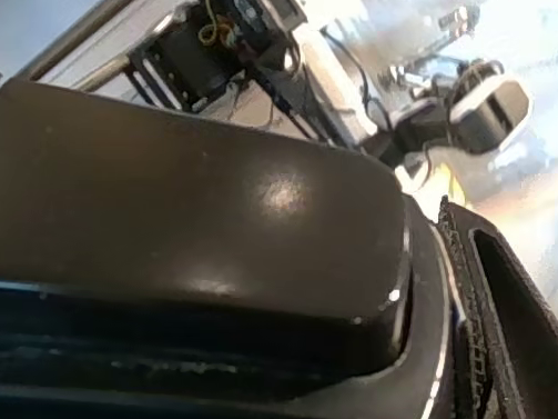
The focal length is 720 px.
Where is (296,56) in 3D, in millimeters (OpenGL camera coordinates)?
(30, 231, -1105)

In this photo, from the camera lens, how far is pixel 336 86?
1224 millimetres

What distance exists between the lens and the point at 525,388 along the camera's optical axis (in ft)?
0.271

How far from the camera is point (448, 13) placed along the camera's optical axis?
1.664m

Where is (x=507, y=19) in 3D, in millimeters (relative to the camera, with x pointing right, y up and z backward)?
(531, 436, -1656)

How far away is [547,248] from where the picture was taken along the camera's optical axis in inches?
50.57

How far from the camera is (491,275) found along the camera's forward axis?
100mm

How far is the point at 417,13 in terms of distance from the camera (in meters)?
1.697

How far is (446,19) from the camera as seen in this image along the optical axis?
1.640m

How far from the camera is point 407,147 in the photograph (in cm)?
114.2

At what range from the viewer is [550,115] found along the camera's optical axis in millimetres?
1673
